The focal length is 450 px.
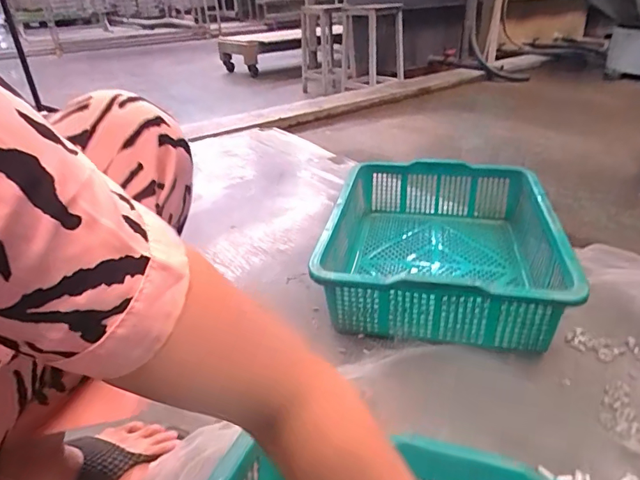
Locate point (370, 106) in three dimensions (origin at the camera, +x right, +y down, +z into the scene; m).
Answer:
(0.274, -0.726, 2.473)

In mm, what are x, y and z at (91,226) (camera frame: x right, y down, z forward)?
(-85, -5, 168)

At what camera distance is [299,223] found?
3.487 feet

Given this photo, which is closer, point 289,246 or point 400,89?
point 289,246

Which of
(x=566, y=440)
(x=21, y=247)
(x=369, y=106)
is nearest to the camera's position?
(x=21, y=247)

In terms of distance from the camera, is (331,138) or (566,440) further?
(331,138)

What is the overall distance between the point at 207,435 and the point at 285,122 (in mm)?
1945

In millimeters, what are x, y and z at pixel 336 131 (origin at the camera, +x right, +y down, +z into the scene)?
(82, -543, 2260)

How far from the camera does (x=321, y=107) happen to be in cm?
237.8

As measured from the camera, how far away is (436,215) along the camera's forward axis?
103.7cm

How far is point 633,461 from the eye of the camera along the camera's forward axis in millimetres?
502

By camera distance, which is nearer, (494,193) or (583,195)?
(494,193)

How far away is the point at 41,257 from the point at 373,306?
0.543 meters

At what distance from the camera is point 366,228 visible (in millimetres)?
1014

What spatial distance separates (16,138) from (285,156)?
1252 millimetres

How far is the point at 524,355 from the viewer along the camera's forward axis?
65.3 cm

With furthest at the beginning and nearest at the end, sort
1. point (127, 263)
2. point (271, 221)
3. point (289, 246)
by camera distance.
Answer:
point (271, 221) > point (289, 246) > point (127, 263)

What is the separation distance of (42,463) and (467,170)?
89.8cm

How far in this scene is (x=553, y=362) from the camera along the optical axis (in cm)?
64.6

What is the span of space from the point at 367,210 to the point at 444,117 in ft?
4.690

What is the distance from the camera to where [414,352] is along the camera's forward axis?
2.120 feet

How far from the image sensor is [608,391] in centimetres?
59.9

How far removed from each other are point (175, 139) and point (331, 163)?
1043 mm
